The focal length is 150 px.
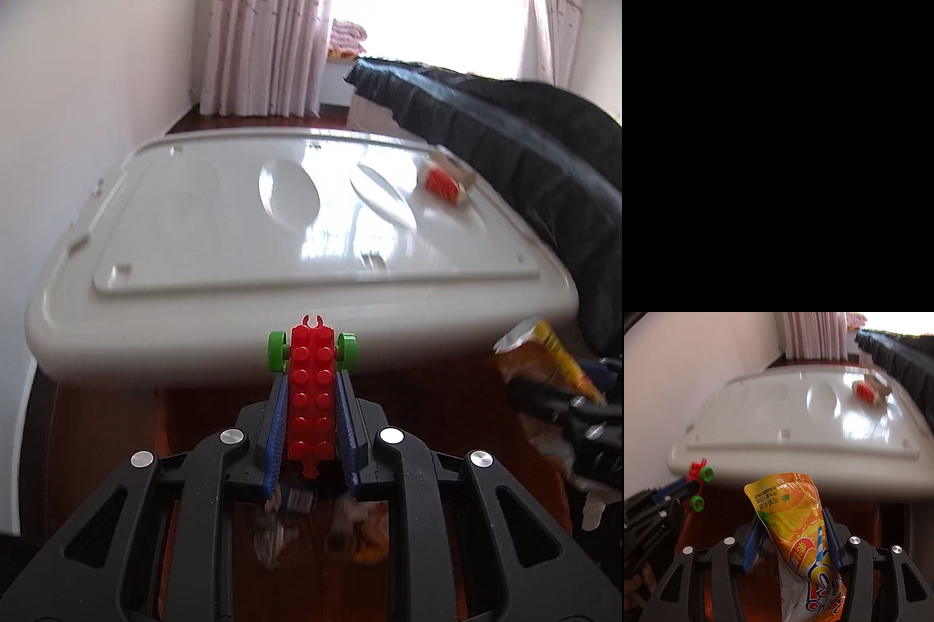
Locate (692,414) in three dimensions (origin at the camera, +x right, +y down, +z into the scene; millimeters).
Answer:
(-458, -281, 635)

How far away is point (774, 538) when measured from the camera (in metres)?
0.09

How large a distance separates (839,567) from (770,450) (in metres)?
0.19

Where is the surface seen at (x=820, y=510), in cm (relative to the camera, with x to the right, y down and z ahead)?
(2.8, 2.9, 9.3)

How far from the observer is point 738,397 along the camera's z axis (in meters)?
0.37

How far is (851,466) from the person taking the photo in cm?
17.1

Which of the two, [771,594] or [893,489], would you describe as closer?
[893,489]

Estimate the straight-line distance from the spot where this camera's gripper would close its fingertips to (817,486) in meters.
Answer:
0.07

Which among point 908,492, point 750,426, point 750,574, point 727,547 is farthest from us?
point 750,574

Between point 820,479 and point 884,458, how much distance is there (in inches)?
4.11

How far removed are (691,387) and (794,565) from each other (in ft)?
2.76

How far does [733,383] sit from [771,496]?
1.660 ft

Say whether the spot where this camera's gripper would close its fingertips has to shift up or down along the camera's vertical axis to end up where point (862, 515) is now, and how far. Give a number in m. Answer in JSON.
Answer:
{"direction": "down", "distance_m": 0.033}

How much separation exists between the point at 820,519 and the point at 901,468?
15.8 cm

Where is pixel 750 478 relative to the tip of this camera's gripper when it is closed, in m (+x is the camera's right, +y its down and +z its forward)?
(-0.053, -0.030, 0.081)

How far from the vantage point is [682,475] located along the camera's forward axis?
10.41 inches

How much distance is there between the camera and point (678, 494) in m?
0.12

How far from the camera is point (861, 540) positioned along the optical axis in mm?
66

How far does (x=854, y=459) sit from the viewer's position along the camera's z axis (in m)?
0.18

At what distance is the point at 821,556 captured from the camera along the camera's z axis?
7.4 centimetres

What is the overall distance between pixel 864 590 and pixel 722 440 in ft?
0.95

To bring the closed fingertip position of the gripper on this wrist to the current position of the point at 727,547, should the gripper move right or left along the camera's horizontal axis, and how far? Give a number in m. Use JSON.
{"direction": "left", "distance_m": 0.042}

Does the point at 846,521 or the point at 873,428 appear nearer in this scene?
the point at 873,428

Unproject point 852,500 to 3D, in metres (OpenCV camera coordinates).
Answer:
(0.111, 0.050, 0.198)

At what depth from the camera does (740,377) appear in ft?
1.55

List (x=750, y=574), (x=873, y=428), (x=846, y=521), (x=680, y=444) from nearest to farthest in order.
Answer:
(x=873, y=428), (x=846, y=521), (x=680, y=444), (x=750, y=574)

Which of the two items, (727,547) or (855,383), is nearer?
(727,547)
